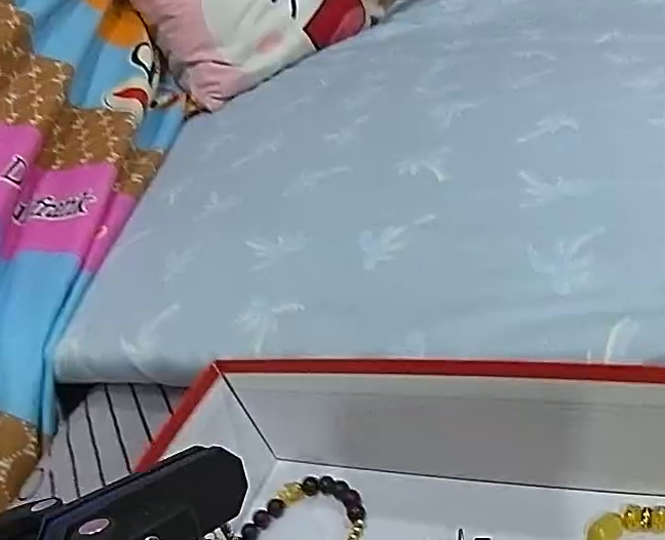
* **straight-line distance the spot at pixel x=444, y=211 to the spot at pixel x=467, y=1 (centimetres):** 59.4
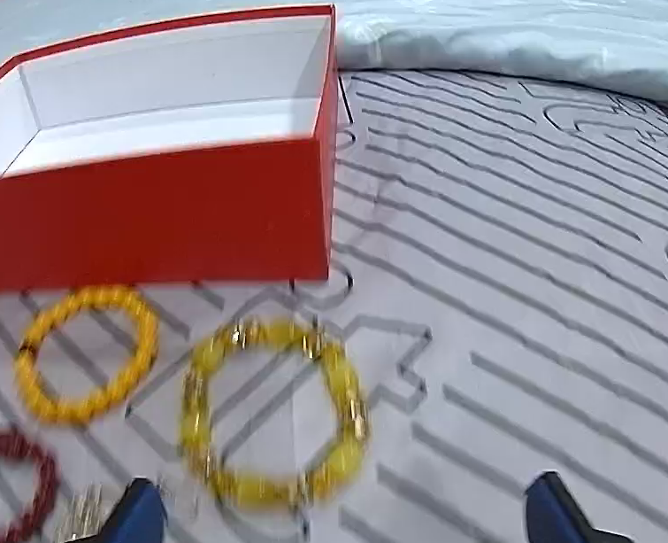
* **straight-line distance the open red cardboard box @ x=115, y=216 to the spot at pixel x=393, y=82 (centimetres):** 23.5
